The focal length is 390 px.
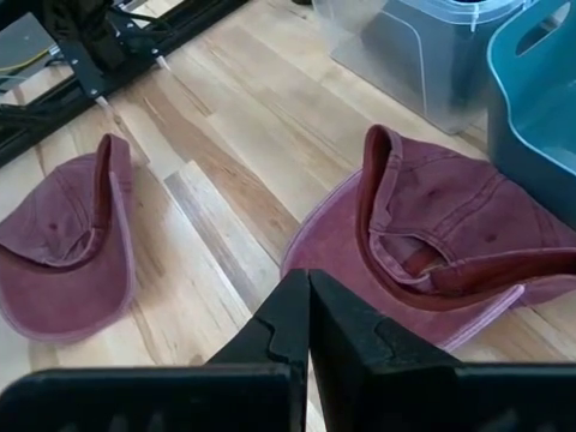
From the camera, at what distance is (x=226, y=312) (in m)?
0.358

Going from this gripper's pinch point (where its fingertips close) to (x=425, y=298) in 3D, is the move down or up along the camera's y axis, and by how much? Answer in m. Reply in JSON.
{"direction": "down", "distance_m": 0.045}

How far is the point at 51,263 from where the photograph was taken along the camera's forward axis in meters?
0.403

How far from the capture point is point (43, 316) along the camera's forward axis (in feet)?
1.231

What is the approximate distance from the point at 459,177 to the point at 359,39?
170 mm

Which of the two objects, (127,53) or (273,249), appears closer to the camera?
(273,249)

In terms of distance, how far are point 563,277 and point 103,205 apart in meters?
0.404

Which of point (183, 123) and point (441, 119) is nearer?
point (441, 119)

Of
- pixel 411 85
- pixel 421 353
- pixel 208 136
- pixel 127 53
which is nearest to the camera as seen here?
pixel 421 353

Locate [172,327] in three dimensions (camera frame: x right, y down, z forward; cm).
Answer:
(-10.9, 10.4, 36.3)

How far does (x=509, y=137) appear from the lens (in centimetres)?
29.5

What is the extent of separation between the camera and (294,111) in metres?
0.468

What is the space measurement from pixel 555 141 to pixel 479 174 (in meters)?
0.088

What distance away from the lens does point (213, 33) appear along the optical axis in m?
0.597

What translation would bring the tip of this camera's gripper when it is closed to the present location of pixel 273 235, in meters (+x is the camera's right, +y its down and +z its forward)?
(-0.022, 0.001, 0.279)

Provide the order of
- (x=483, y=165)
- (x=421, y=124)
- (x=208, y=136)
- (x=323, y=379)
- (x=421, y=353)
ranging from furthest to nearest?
1. (x=208, y=136)
2. (x=421, y=124)
3. (x=483, y=165)
4. (x=323, y=379)
5. (x=421, y=353)

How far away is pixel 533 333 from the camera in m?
0.292

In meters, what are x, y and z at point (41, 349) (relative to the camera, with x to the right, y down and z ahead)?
(-0.249, 0.135, 0.384)

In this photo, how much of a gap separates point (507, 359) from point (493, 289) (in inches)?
2.19

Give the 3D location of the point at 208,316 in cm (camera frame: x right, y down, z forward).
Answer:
(-7.4, 9.3, 36.0)

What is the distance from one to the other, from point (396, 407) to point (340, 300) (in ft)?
0.115

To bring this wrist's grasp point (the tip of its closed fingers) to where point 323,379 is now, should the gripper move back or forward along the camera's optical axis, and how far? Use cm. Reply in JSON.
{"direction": "back", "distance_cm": 2.5}

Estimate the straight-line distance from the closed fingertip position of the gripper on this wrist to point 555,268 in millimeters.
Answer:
223

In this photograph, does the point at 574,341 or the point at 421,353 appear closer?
the point at 421,353

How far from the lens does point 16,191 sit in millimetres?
523

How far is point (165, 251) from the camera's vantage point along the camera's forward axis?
1.346 ft

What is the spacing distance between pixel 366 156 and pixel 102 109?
42.6 cm
